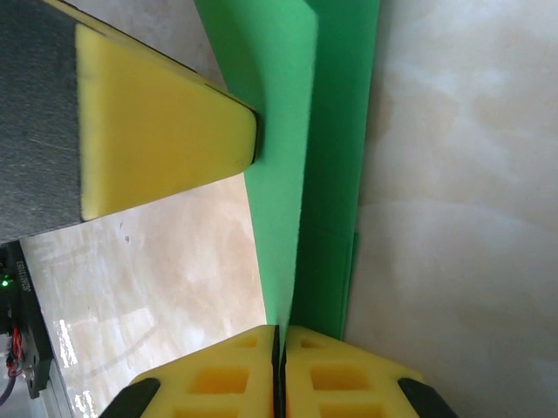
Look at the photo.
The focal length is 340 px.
The green paper seen at x=262, y=41 is at a depth of 3.6 in.
To line the gripper up with the green paper seen at x=262, y=41, it needs to move 0.2 in to the left.
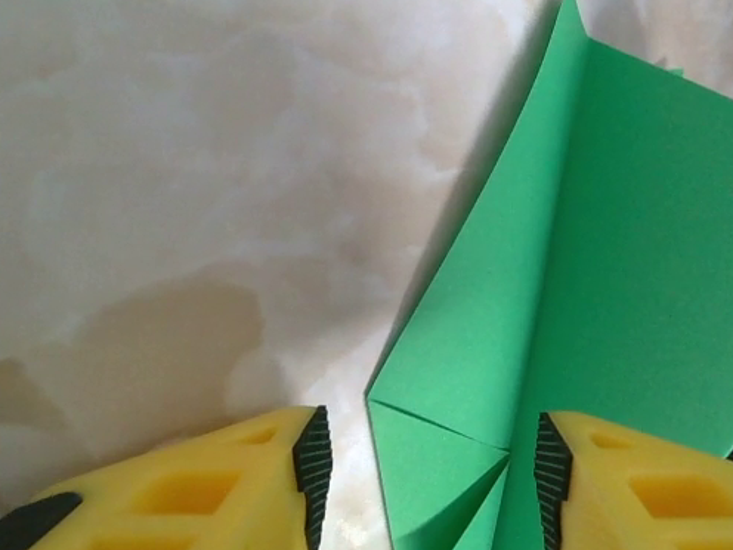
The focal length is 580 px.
The paper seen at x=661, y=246 is at a depth of 5.0 in.
To line the gripper up with the paper, it needs to move 2.0 in to the right.
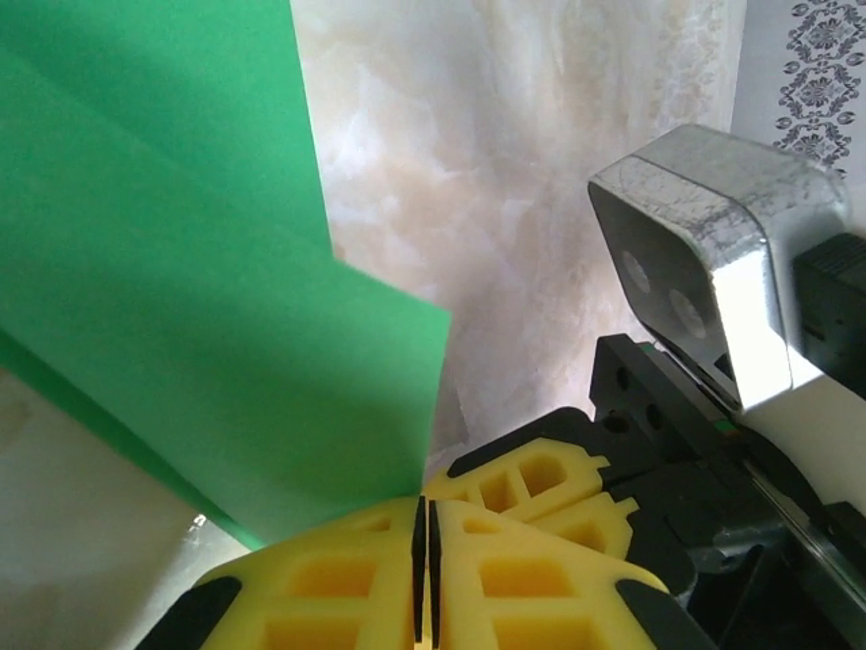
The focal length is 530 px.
The green paper seen at x=272, y=371 is at a depth of 3.0 in.
To line the gripper up with the green paper seen at x=272, y=371, it needs to move 0.9 in to the left.
